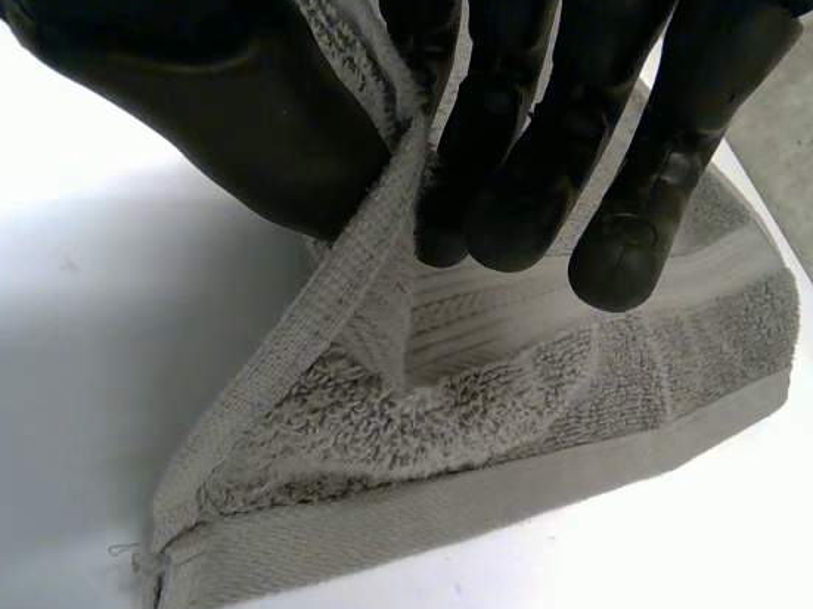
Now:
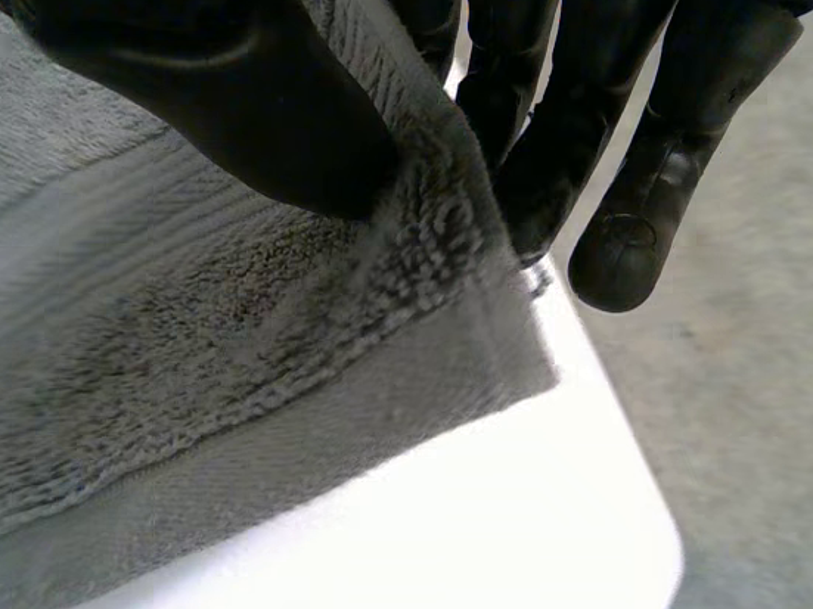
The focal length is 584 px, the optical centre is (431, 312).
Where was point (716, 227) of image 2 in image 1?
out of view
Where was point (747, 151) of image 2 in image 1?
out of view
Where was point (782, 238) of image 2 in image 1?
out of view
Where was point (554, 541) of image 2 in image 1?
out of view
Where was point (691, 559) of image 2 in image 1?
out of view
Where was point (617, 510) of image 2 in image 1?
out of view
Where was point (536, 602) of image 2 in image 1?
out of view
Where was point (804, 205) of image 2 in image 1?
out of view
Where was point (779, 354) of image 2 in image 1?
out of view
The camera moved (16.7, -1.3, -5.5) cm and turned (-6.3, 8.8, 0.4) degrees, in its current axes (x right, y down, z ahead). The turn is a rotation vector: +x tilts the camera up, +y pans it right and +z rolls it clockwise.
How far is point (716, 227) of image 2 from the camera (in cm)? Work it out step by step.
Match in image 1: out of view, so can't triangulate
Estimated depth ≈ 59.2 cm
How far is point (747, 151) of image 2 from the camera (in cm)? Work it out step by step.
Match in image 1: out of view, so can't triangulate
Estimated depth ≈ 56.2 cm
